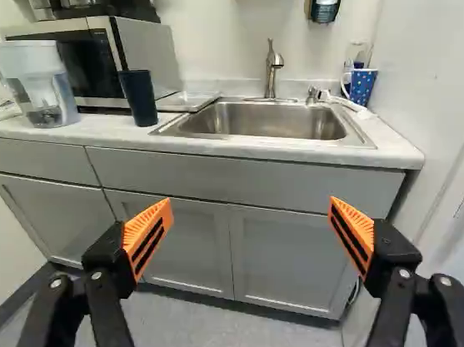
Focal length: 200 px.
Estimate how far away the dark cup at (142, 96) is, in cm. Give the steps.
Real size ≈ 7.3 cm
Edge pixels: (128, 99), (153, 95)
Size in the image = √((153 - 128)² + (99 - 95)²) = 25 px
Distance from the camera = focal length · real size / size in the image = 200 · 7.3 / 25 = 58.4 cm
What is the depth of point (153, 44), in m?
0.807
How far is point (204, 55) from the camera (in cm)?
100.1
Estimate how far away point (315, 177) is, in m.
0.510
